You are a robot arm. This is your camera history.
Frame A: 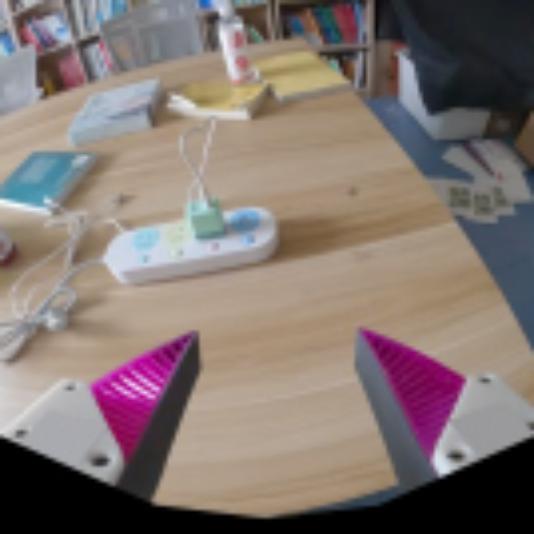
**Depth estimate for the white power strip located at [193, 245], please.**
0.429 meters

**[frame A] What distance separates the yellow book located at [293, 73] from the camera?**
0.756 meters

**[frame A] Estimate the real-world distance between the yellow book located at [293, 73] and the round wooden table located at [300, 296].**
0.615 meters

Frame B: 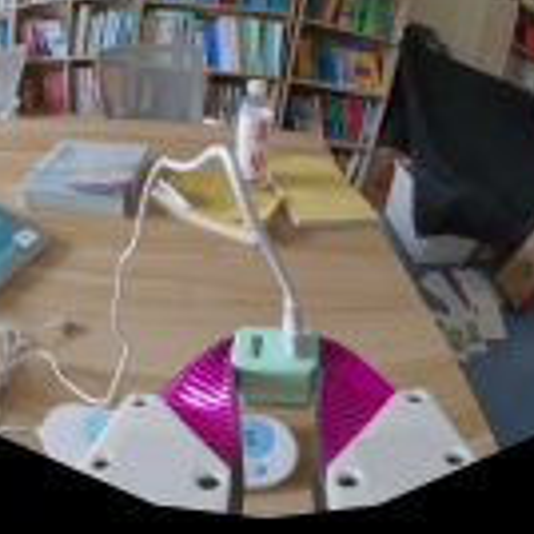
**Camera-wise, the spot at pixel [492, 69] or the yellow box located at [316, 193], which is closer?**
the yellow box located at [316, 193]

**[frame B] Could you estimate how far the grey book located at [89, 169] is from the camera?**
0.552 meters

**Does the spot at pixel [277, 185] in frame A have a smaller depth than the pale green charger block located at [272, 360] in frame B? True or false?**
false

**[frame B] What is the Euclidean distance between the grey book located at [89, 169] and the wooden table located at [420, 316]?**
0.602 meters

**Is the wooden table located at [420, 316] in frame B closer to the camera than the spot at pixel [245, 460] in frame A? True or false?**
false

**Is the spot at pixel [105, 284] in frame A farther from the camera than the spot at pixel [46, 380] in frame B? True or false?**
true

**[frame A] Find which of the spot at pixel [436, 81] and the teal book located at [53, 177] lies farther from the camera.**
the spot at pixel [436, 81]

